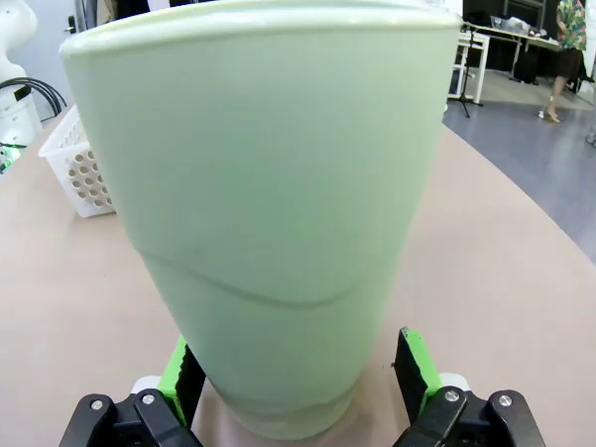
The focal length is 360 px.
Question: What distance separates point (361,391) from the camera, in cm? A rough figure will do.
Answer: 16 cm.

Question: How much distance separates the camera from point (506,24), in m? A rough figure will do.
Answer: 3.47 m.

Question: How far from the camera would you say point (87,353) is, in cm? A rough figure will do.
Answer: 18 cm.

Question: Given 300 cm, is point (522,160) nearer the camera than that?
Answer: Yes.

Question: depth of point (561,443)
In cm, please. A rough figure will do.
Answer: 12 cm.

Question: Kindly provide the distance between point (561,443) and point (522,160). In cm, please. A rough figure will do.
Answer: 257 cm.

